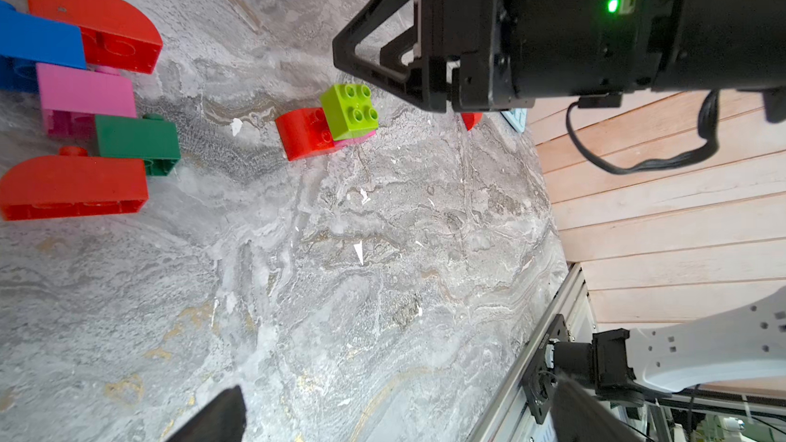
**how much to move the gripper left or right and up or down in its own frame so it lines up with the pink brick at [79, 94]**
14.4 cm to the left / 6.9 cm up

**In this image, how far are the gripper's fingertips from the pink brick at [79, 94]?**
18.4 cm

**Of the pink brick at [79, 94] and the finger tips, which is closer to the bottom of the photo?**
the finger tips

